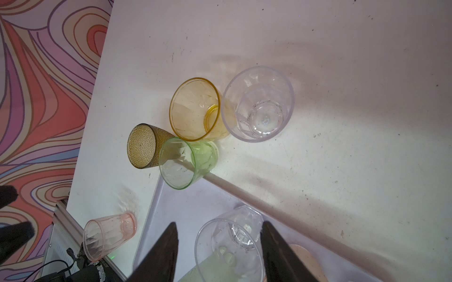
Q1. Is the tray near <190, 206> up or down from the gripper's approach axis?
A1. down

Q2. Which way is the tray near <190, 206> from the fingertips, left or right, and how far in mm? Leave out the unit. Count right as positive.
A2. -56

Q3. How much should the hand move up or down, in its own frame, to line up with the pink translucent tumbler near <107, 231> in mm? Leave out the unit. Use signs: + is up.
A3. -214

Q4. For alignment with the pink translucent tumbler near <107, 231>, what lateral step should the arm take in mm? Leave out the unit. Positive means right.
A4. -231

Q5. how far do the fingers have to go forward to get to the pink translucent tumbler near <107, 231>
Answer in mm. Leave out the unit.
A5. 149

